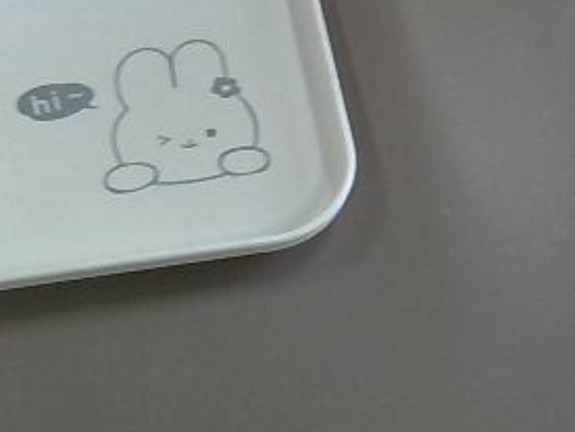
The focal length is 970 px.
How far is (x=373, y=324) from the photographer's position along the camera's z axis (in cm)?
32.5

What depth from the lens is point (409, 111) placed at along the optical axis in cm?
36.8

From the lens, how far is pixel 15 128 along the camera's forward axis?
0.366 m

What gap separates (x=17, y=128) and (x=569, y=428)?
22.3 centimetres

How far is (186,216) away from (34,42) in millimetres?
98

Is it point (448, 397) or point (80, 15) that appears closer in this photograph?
point (448, 397)

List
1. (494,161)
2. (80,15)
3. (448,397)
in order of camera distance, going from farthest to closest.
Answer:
1. (80,15)
2. (494,161)
3. (448,397)

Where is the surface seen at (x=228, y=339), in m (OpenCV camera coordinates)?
(-0.020, 0.041, 0.324)

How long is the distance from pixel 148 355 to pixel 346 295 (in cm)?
7.0

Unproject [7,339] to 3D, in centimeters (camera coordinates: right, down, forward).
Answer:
(-9.4, 4.1, 32.6)

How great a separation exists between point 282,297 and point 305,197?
0.040m

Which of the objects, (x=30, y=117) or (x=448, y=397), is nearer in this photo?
(x=448, y=397)

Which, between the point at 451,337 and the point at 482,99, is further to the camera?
the point at 482,99

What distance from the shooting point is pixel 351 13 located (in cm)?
39.0

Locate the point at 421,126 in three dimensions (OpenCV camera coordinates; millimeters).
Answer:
(50, -33, 364)

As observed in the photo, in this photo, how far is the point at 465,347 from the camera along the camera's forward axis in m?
0.321

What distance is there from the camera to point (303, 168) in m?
0.356

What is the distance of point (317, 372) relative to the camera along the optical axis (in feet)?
1.042

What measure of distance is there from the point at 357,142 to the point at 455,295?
69 millimetres

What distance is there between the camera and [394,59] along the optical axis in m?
0.380

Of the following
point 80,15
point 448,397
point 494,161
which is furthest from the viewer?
point 80,15

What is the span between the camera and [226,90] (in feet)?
1.224

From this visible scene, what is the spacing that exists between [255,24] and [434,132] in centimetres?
8.3
